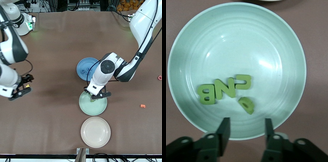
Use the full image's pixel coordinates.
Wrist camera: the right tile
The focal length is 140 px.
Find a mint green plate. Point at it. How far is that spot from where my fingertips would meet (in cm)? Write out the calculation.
Where the fingertips would meet: pixel (247, 129), depth ≈ 16.4 cm
Mint green plate: pixel (236, 32), depth ≈ 21.1 cm
Ahead = object depth − fingertip depth = 21.1 − 16.4 = 4.7 cm
Right of the fingertips ≈ -1.9 cm
Down from the fingertips ≈ -13.0 cm
Total distance = √(ahead² + right² + down²) = √(4.7² + (-1.9)² + (-13.0)²) = 14.0 cm
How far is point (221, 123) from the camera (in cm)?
14.5
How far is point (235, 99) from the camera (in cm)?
22.2
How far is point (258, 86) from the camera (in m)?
0.227
